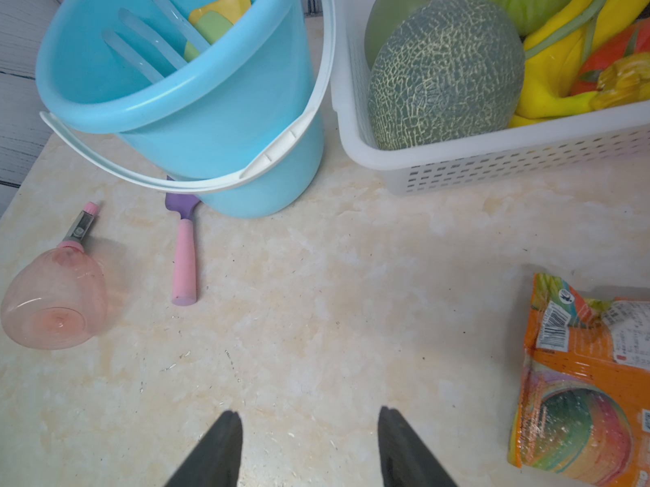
<question>Does the orange packet at 609,379 fall inside the left half of the frame?
[A] no
[B] yes</question>
<answer>A</answer>
<question>Suppose two copies of the orange packet at 609,379 slid sideways at the same speed in opposite directions. Which way, right or left, is the one that exits the photo first going?
[A] right
[B] left</question>
<answer>A</answer>
